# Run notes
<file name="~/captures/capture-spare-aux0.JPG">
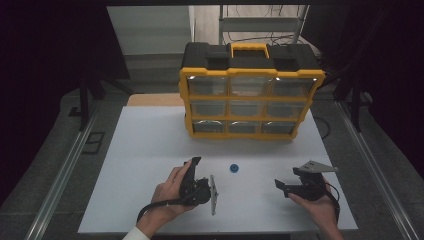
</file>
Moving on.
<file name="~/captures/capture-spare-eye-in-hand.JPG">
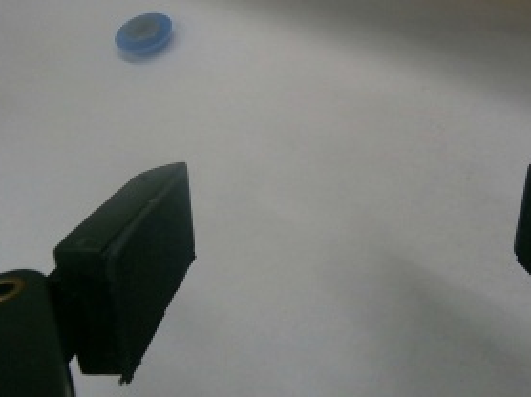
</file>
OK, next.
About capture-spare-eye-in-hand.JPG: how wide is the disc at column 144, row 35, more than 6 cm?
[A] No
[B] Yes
A
